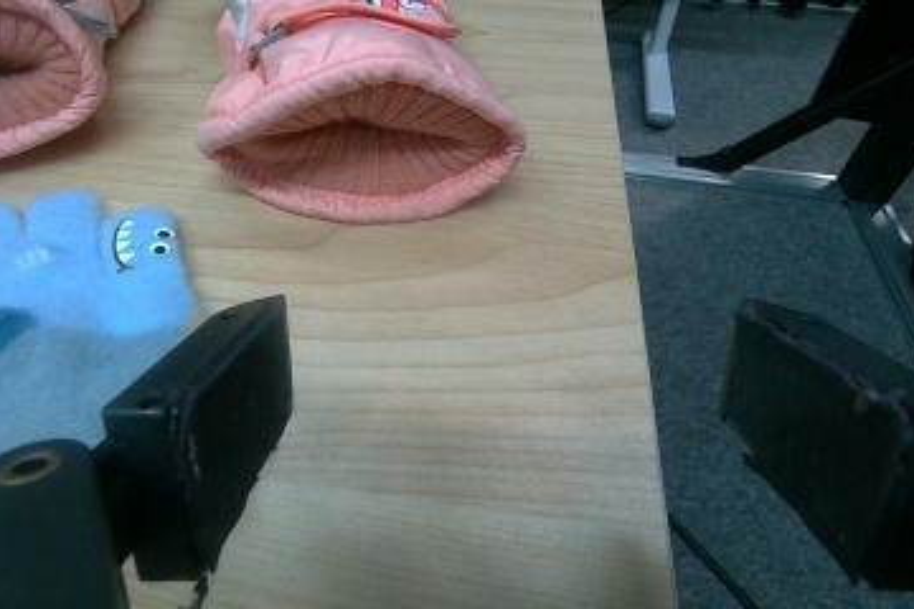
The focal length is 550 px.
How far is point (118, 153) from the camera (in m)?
0.203
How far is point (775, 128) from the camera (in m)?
1.143
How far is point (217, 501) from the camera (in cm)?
6.9
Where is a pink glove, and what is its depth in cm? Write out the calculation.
Location: (359, 128)
Endpoints: (206, 111), (509, 111)
Apparent span = 509 - 206 = 303 px
Physical span ~ 9.0 cm
Depth = focal length * physical span / apparent span = 550 * 9.0 / 303 = 16.3 cm
